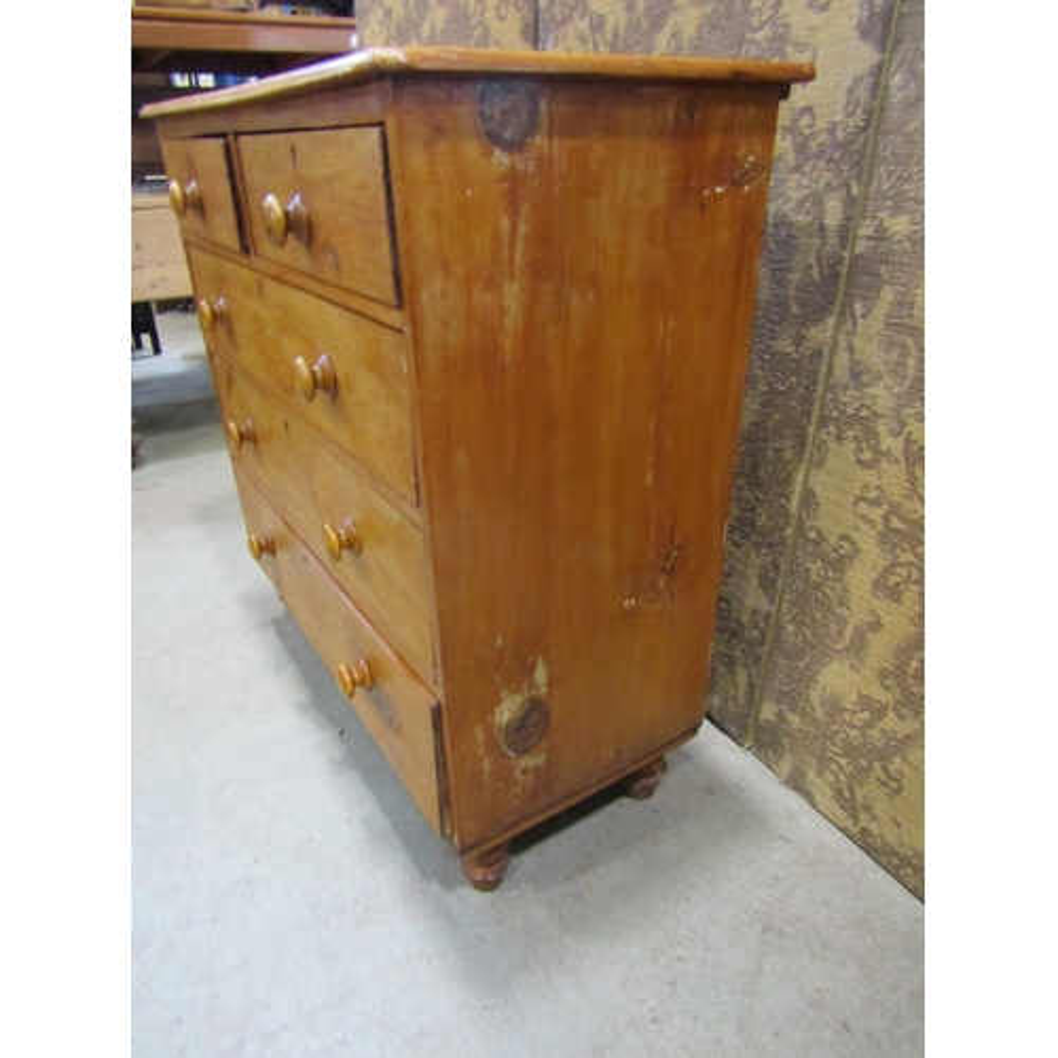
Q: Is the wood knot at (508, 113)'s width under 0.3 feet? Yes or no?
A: Yes
